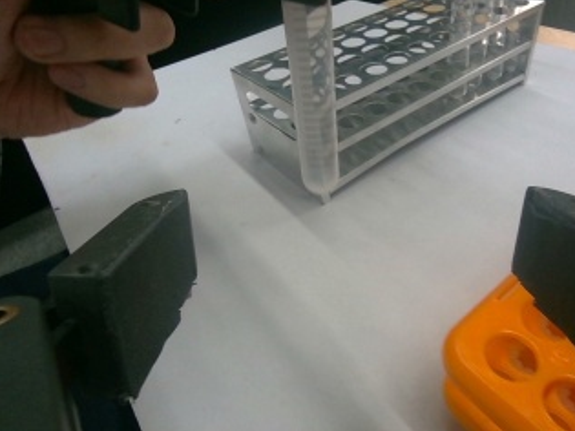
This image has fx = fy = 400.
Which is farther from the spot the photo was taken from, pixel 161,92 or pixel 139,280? It's pixel 161,92.
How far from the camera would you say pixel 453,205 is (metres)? Roughly 0.258 metres from the viewpoint.
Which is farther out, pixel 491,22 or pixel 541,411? It would be pixel 491,22.
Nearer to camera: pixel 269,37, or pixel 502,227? pixel 502,227
